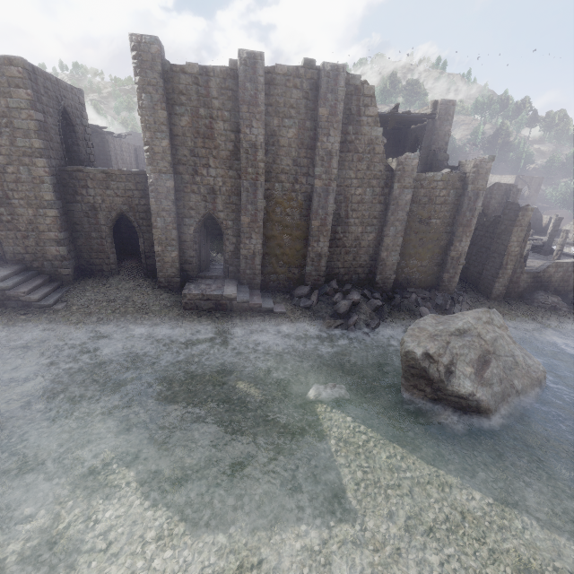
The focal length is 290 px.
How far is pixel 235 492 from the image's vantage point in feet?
27.5

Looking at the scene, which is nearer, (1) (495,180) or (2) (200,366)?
(2) (200,366)

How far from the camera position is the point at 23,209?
49.6 feet

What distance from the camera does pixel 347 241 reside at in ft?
62.0

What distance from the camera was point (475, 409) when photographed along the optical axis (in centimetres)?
1118

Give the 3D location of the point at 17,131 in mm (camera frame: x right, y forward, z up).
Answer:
(-13052, 13898, 7536)

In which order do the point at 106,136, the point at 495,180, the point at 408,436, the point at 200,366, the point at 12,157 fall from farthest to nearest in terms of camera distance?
the point at 495,180
the point at 106,136
the point at 12,157
the point at 200,366
the point at 408,436

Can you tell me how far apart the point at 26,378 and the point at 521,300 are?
1250 inches

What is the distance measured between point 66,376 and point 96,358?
128 centimetres

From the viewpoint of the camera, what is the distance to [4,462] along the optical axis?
845 cm

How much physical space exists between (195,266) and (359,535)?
15119 millimetres

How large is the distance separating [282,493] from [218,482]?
76.9 inches

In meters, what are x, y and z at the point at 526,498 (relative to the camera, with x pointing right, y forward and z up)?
(7.61, 9.11, -6.70)

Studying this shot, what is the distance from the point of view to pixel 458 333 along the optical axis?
12.9 metres

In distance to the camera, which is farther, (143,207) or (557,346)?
(557,346)

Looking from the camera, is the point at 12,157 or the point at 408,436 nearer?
the point at 408,436

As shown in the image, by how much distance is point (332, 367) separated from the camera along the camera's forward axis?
14.2m

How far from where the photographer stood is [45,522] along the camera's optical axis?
7227 mm

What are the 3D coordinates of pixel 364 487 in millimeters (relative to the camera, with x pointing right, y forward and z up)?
(2412, 8922, -6231)

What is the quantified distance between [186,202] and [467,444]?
17591 mm

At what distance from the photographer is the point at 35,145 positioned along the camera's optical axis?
14180mm

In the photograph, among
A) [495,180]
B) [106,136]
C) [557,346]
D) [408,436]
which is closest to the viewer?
[408,436]

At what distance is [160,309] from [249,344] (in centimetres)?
563
